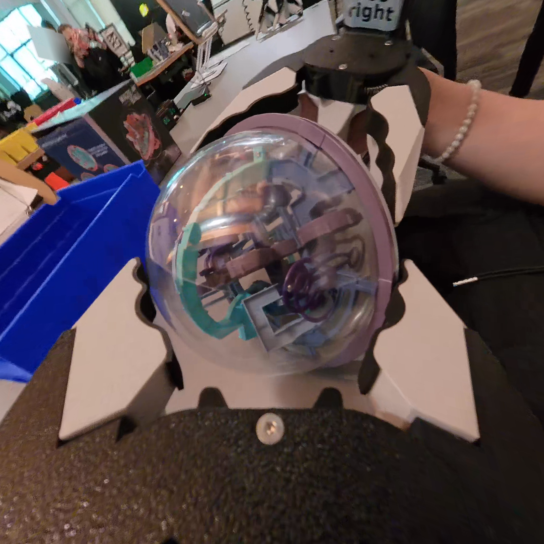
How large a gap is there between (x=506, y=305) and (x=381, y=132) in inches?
8.15

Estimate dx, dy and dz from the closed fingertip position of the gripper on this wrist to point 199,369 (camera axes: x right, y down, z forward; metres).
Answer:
(-0.071, 0.110, 0.071)

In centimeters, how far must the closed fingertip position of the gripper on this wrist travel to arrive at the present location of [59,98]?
641.5

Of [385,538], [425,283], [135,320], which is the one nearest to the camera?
[385,538]

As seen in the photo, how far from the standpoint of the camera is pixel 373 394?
0.069 m

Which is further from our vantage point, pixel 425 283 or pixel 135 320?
pixel 425 283

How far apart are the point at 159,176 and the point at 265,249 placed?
546mm

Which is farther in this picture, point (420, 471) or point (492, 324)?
point (492, 324)

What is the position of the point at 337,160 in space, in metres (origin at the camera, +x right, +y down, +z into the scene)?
(0.030, -0.051, 0.105)

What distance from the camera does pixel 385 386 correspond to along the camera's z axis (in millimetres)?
64

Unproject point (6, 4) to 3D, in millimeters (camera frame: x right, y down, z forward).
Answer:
(-5670, -5706, 4877)

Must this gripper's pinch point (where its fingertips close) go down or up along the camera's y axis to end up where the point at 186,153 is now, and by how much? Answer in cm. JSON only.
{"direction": "up", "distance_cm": 29.2}

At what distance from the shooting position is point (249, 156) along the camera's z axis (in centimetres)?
11.1

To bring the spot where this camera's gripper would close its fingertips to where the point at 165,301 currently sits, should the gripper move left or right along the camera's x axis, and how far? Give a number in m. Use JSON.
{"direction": "left", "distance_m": 0.056}

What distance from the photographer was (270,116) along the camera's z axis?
0.390 ft

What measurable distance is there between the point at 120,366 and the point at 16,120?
277.4 centimetres

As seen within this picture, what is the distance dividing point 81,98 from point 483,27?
15.886 feet

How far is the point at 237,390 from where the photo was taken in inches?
7.87

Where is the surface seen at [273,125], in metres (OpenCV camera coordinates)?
(0.001, -0.075, 0.116)

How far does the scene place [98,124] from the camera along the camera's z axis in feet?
1.369

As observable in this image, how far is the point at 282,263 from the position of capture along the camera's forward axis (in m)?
0.108

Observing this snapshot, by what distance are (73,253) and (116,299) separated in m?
0.212

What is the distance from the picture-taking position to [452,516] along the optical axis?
0.039 metres

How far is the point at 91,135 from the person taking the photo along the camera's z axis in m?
0.424

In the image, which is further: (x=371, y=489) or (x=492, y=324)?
(x=492, y=324)

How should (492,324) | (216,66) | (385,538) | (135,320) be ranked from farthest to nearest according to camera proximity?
1. (216,66)
2. (492,324)
3. (135,320)
4. (385,538)

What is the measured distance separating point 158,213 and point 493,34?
315.5 cm
